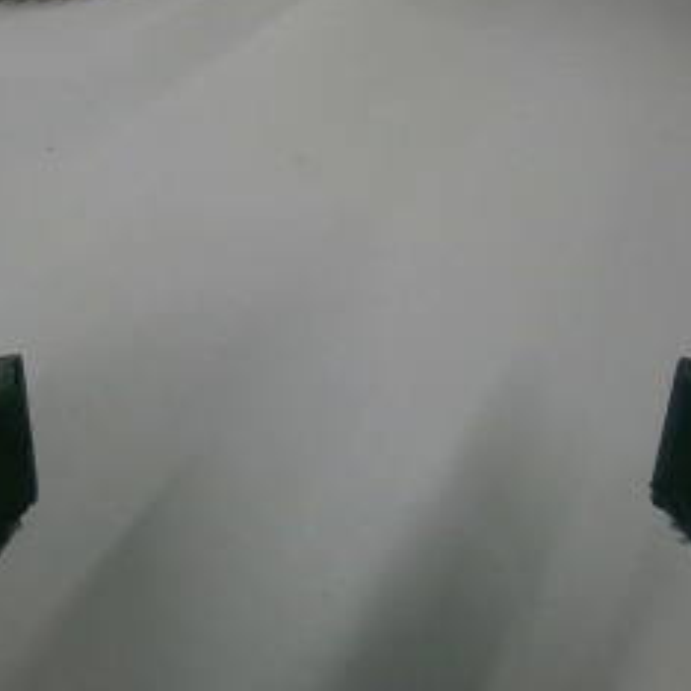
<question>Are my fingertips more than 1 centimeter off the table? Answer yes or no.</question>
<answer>yes</answer>
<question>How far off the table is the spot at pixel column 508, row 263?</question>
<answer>around 0.0 centimeters</answer>
